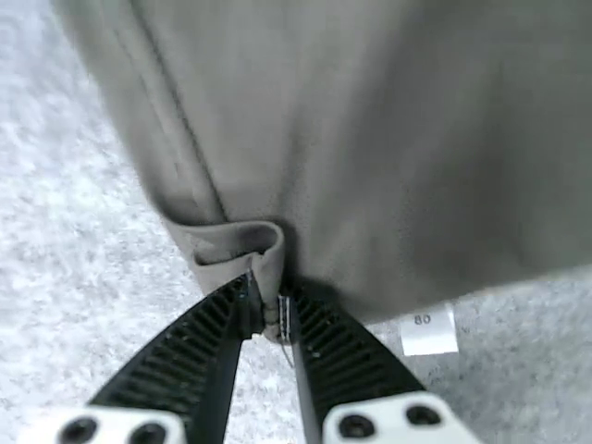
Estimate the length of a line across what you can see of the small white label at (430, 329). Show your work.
True size ≈ 2.1 cm
Endpoints: (399, 334), (455, 326)
Size in the image = √((455 - 399)² + (334 - 326)²) = 57 px
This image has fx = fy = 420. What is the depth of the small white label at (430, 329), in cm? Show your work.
Distance = focal length · true size / size in the image = 420 · 2.1 / 57 = 15.5 cm
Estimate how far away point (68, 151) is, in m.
0.13
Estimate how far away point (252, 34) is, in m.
0.11
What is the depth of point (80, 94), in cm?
12.0
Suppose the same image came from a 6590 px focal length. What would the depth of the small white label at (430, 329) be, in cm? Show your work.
Distance = focal length · true size / size in the image = 6590 · 2.1 / 57 = 242.8 cm
